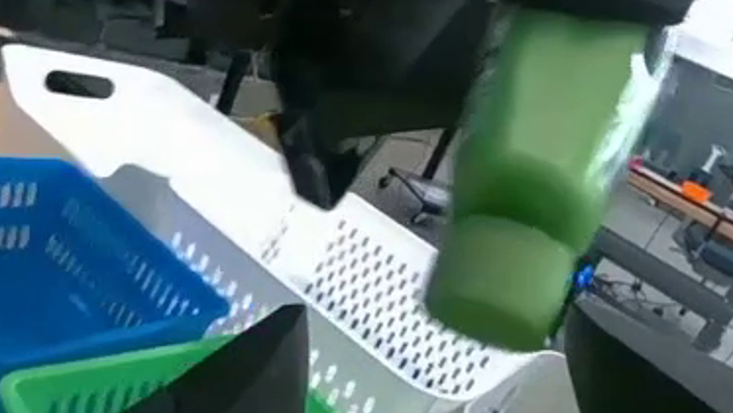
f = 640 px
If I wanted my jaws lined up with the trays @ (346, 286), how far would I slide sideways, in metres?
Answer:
0.039 metres to the left
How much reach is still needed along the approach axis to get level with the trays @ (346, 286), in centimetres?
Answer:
29.5 centimetres
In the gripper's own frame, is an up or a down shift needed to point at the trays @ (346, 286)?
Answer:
down
